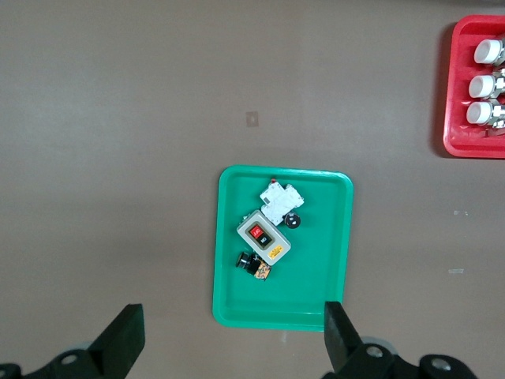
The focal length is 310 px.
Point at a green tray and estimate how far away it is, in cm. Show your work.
Position in the image: (308, 278)
Opposite edges: (278, 328), (287, 168)
Apparent span = sqrt((287 - 278)**2 + (328 - 168)**2) = 160 px
True span ~ 32.8 cm
Depth = focal length * true span / apparent span = 310 * 32.8 / 160 = 63.5 cm
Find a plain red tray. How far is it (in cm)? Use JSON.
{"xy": [467, 140], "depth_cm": 61.5}
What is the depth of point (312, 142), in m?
0.614
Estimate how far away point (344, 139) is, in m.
0.615
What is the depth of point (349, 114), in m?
0.609
